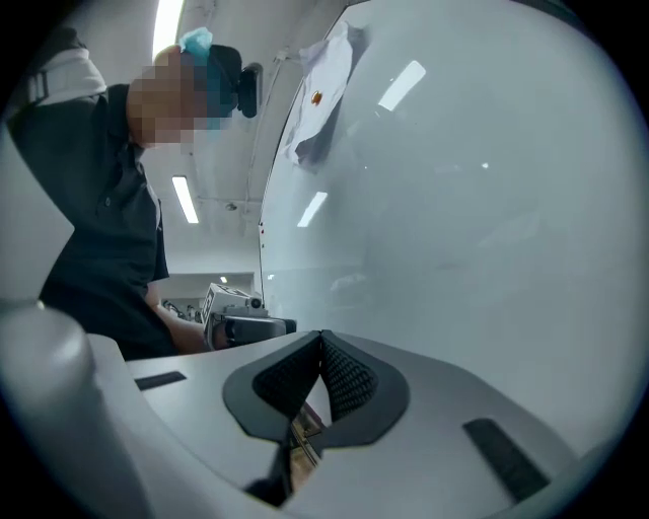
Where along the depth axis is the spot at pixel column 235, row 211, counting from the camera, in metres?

2.549 metres.

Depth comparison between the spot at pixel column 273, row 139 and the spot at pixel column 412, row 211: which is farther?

The spot at pixel column 273, row 139.

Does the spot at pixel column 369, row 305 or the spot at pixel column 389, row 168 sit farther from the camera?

The spot at pixel column 369, row 305.

